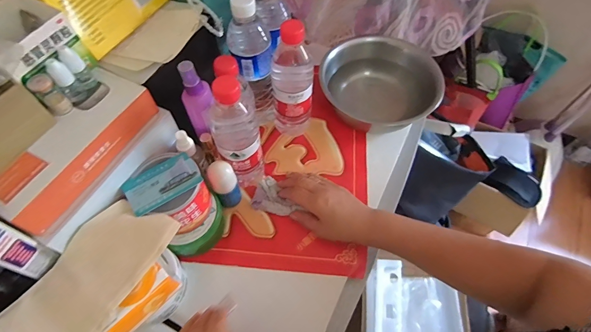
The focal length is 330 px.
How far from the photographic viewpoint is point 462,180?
0.99 metres

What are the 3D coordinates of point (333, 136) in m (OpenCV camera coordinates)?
(0.069, -0.053, 0.587)

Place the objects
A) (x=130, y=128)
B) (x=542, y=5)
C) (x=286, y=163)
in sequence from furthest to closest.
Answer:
(x=542, y=5), (x=286, y=163), (x=130, y=128)

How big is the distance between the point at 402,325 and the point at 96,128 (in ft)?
3.38

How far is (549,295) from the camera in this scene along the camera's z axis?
36.7 centimetres

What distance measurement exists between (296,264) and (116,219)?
0.24 m

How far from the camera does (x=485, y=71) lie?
122.7 centimetres

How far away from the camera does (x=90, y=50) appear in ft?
1.30

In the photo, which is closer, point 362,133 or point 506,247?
point 506,247

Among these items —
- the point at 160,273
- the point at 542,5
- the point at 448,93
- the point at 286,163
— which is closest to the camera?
the point at 160,273

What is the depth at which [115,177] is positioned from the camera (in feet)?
1.29

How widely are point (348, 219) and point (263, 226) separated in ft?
0.43

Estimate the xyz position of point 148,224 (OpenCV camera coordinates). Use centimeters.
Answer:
(-16.4, 6.5, 36.7)

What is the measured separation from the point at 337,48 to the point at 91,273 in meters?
0.48

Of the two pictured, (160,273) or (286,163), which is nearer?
(160,273)

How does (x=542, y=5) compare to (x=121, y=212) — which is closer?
(x=121, y=212)

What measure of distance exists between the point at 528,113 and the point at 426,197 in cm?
95.0

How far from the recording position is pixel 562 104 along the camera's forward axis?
146.4 cm

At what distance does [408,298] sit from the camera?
1.06 metres

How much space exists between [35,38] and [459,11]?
0.82 meters

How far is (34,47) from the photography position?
33.4cm

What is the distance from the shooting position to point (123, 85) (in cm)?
38.8

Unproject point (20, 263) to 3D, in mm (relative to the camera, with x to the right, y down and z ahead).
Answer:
(-271, 96, 324)
